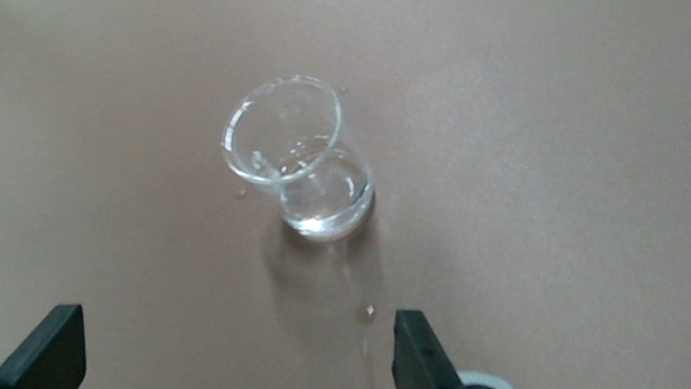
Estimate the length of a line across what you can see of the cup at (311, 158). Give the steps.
Actual size ≈ 7.6 cm
Opposite edges: (247, 94), (365, 212)
Size in pixels = √((365 - 247)² + (212 - 94)²) = 167 px
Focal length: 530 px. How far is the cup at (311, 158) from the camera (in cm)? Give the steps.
Distance from the camera = focal length · actual size / size in pixels = 530 · 7.6 / 167 = 24.1 cm
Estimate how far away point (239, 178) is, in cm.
27.1
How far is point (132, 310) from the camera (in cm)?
25.2
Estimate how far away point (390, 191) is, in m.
0.24
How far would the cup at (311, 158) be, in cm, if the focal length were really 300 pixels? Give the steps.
Distance from the camera = focal length · actual size / size in pixels = 300 · 7.6 / 167 = 13.7 cm
